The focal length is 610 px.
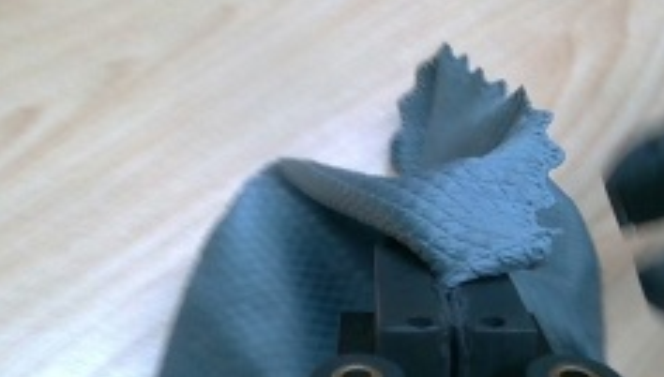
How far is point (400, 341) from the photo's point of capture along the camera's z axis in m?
0.08

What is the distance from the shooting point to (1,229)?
0.19 m

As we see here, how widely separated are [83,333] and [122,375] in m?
0.02

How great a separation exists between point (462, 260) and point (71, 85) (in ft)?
0.60

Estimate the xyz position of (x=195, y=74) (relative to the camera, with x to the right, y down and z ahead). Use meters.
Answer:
(-0.050, -0.041, 0.234)

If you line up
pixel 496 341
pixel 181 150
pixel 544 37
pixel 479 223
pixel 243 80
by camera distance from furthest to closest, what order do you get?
1. pixel 544 37
2. pixel 243 80
3. pixel 181 150
4. pixel 479 223
5. pixel 496 341

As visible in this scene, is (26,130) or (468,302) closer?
(468,302)

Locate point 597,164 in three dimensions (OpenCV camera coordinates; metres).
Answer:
(0.096, -0.009, 0.217)

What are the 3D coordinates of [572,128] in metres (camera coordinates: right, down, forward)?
(0.091, -0.023, 0.227)

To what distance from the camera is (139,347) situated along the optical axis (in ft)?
0.56

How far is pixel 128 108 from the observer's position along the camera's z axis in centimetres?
22.3

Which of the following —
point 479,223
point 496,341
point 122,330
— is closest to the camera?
point 496,341

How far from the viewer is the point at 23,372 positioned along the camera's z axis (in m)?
0.17

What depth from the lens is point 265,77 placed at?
0.23 meters

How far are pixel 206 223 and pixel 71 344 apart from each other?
53mm

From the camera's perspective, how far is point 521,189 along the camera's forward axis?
0.11m

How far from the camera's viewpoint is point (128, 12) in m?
0.25

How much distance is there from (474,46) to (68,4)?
16.1cm

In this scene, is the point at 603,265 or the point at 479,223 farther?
the point at 603,265

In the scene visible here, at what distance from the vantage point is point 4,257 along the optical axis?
0.611 ft

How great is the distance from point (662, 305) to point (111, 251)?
0.15 metres

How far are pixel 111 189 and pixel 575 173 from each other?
158 mm
